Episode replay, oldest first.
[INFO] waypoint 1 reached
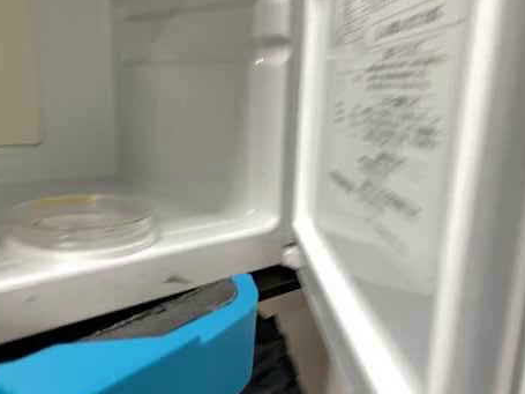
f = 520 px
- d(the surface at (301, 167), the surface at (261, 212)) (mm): 56
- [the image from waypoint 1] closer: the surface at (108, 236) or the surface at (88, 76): surface at (108, 236)
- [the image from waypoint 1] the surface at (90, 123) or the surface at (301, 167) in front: surface at (301, 167)
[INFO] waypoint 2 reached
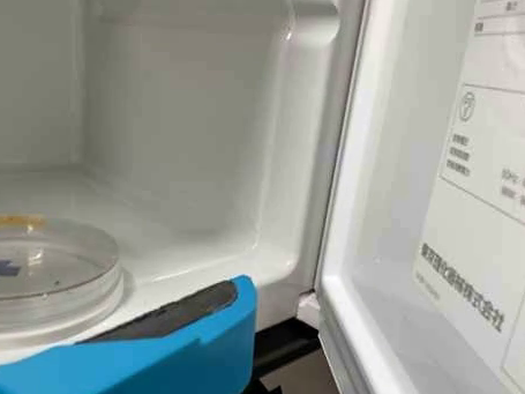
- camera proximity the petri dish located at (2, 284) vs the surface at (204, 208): petri dish located at (2, 284)
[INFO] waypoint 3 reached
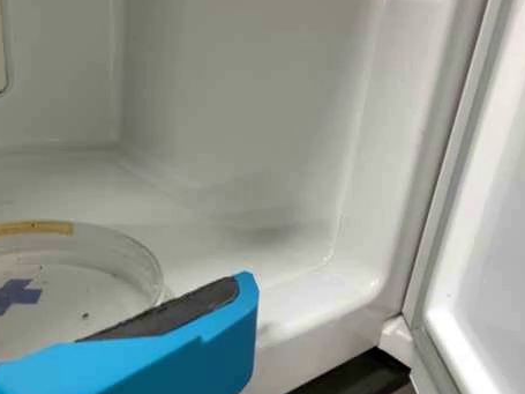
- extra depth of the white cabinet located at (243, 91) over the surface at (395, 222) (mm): 55
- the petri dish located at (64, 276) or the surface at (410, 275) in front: petri dish located at (64, 276)
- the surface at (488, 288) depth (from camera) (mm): 193
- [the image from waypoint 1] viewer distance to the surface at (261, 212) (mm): 418
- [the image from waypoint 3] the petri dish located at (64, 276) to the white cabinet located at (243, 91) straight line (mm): 136
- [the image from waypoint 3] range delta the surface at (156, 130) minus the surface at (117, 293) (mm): 148
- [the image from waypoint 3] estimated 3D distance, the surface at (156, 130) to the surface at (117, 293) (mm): 170
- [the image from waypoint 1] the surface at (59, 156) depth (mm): 529
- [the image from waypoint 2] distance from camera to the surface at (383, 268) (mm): 237
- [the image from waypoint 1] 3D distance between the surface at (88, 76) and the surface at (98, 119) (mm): 44
